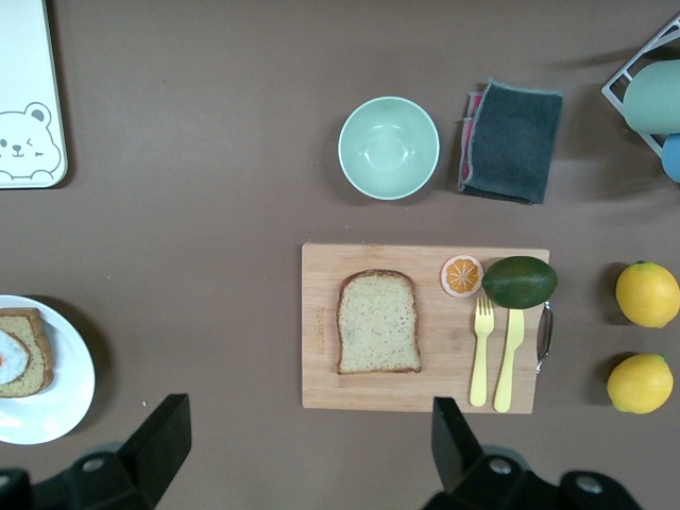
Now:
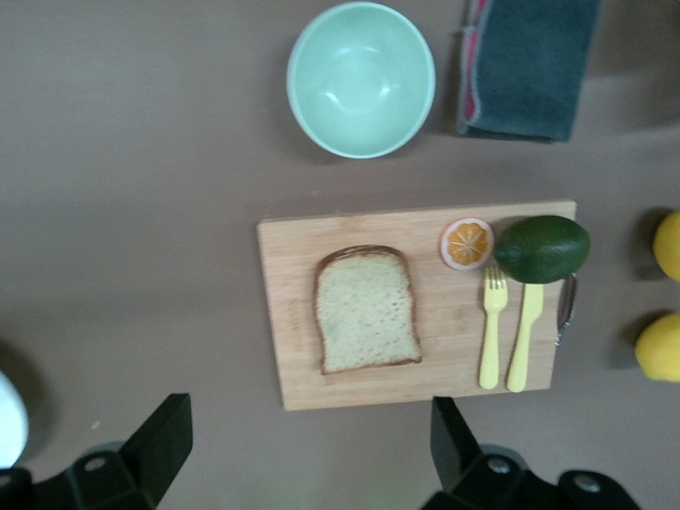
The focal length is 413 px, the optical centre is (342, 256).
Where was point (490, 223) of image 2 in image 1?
[480, 261]
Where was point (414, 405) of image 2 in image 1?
[413, 415]
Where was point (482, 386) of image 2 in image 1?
[472, 403]
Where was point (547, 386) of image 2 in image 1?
[529, 411]
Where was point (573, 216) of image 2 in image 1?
[547, 260]
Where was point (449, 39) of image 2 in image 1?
[454, 125]
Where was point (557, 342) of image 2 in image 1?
[537, 371]
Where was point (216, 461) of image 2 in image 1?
[237, 451]
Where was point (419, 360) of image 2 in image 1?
[418, 371]
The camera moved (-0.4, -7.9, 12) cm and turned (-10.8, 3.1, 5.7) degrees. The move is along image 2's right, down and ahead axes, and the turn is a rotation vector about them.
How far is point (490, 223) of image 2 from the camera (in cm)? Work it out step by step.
In image 1: (480, 261)
Lens distortion: small
With the camera's turn undone = (480, 261) rotated by (10.8, -3.1, -5.7) degrees = (454, 170)
Parallax in y = 170 - 223 = -53 px
Pixels from centre = 170 - 256 = -86 px
Depth = (focal length · move down - pixels from centre · move ahead) / parallax = (413 · (-7.9) - (-86) · 12) / (-53) = (-3262.7 - (-1032)) / (-53) = -2230.7 / (-53) = 42.1 cm
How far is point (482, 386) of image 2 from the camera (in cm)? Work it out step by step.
In image 1: (472, 403)
Lens distortion: small
With the camera's turn undone = (472, 403) rotated by (10.8, -3.1, -5.7) degrees = (452, 307)
Parallax in y = 307 - 386 = -79 px
Pixels from centre = 307 - 256 = 51 px
Depth = (focal length · move down - pixels from centre · move ahead) / parallax = (413 · (-7.9) - 51 · 12) / (-79) = (-3262.7 - 612) / (-79) = -3874.7 / (-79) = 49.0 cm
